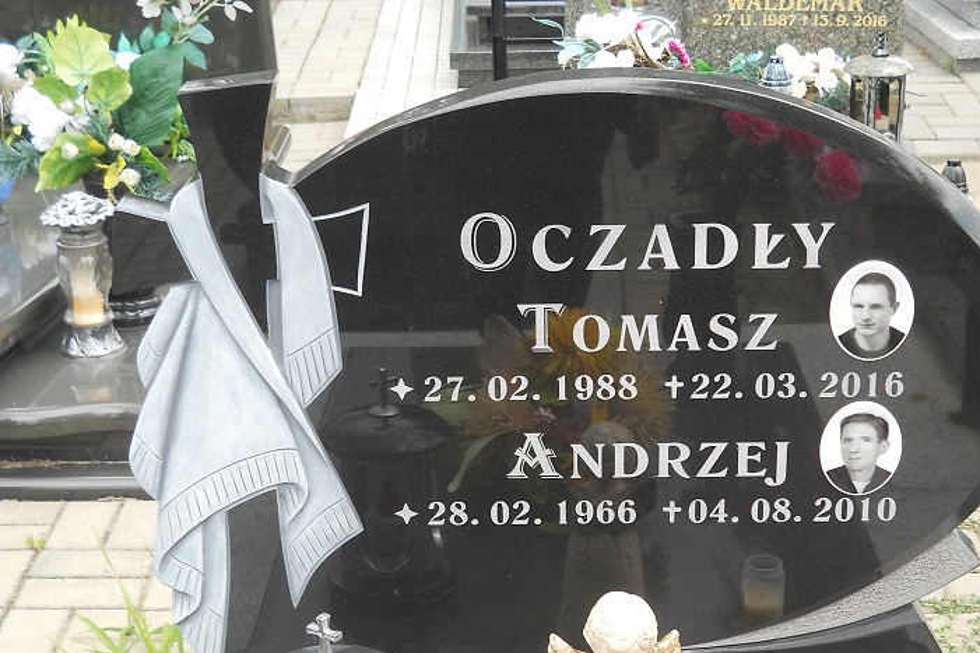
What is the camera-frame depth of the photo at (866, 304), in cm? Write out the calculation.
Opposite edges: (871, 261), (871, 360)
Physical size across the line of sight ≈ 9.6 cm
Size in the image = 360 − 261 = 99 px
Focal length ≈ 1840 px
Distance from the camera = focal length × physical size / size in the image = 1840 × 9.6 / 99 = 178.4 cm
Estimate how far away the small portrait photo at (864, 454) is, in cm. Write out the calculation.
Opposite edges: (859, 402), (859, 494)
Physical size across the line of sight ≈ 9.2 cm
Size in the image = 494 − 402 = 92 px
Distance from the camera = focal length × physical size / size in the image = 1840 × 9.2 / 92 = 184.0 cm
